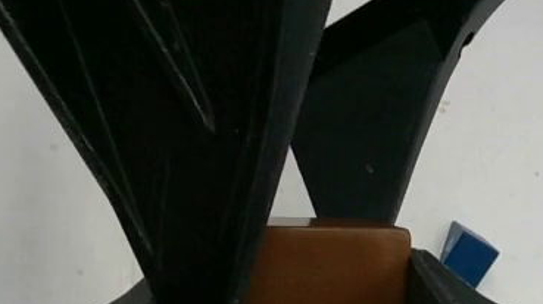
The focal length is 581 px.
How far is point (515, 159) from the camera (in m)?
0.507
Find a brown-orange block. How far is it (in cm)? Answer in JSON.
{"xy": [320, 287], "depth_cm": 14.5}
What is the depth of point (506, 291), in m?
0.422
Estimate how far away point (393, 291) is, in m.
0.146
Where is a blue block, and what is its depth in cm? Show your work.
Position in the image: (470, 250)
Edge pixels: (444, 240), (487, 269)
Size in the image = √((487 − 444)² + (269 − 240)²) = 52 px
Actual size ≈ 3.5 cm
Depth = focal length × actual size / size in the image = 581 × 3.5 / 52 = 39.1 cm
